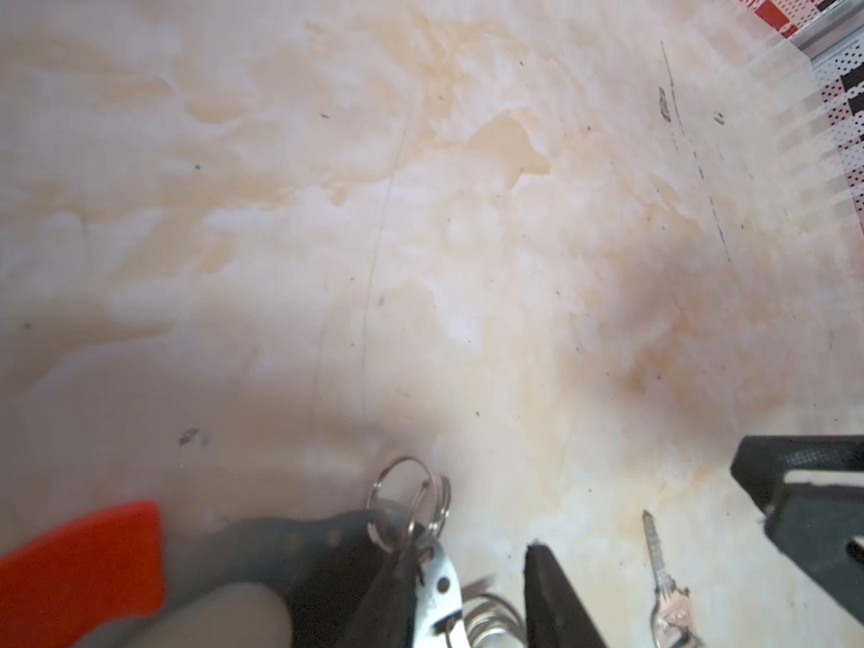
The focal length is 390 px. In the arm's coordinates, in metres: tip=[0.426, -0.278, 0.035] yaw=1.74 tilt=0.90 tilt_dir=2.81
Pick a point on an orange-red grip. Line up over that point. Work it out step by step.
Orange-red grip: pixel (113, 543)
Spot straight below the gripper: (425, 557)
Gap right in the image ≈ -0.069 m
Gap up in the image ≈ 0.010 m
Image right, in the arm's axes = (cos(yaw), sin(yaw)) = (cos(1.74), sin(1.74)) = (-0.168, 0.986)
Image up, in the arm's axes = (-sin(yaw), cos(yaw)) = (-0.986, -0.168)
Move = gap right × image right + gap up × image up = -0.069 × (-0.168, 0.986) + 0.010 × (-0.986, -0.168) = (0.002, -0.070) m
New position = tip + move = (0.426, -0.278) + (0.002, -0.070) = (0.428, -0.348) m
Length of the move = √(0.002² + (-0.070)²) = 0.070 m
Lined up to begin with (within 0.02 m)? 0.070 ≥ 0.02, so no
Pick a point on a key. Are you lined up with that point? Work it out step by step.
Key: pixel (674, 620)
Spot straight below the gripper: (425, 557)
Gap right in the image ≈ 0.114 m
Gap up in the image ≈ -0.034 m
Image right, in the arm's axes = (cos(yaw), sin(yaw)) = (cos(1.74), sin(1.74)) = (-0.168, 0.986)
Image up, in the arm's axes = (-sin(yaw), cos(yaw)) = (-0.986, -0.168)
Move = gap right × image right + gap up × image up = 0.114 × (-0.168, 0.986) + (-0.034) × (-0.986, -0.168) = (0.014, 0.118) m
New position = tip + move = (0.426, -0.278) + (0.014, 0.118) = (0.440, -0.160) m
Length of the move = √(0.014² + 0.118²) = 0.119 m
Lined up (within 0.02 m)? 0.119 ≥ 0.02, so no
